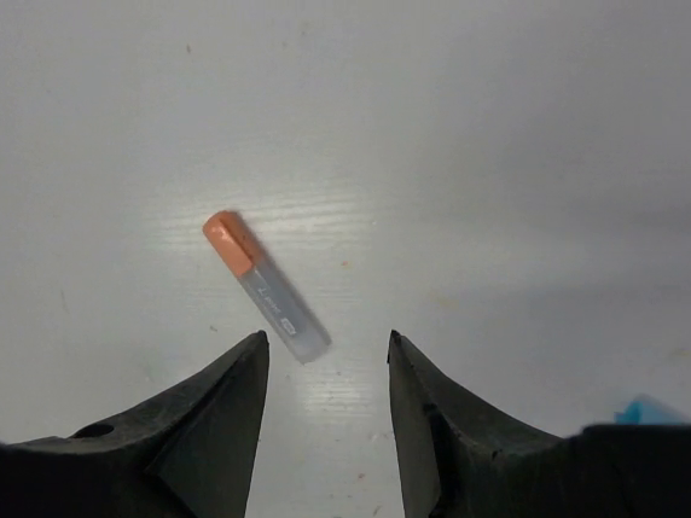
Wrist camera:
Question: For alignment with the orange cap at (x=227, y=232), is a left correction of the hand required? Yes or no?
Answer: yes

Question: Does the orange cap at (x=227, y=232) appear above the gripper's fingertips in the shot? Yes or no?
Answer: yes

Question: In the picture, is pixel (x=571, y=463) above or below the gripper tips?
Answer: below

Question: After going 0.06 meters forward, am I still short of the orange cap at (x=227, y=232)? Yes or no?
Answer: yes

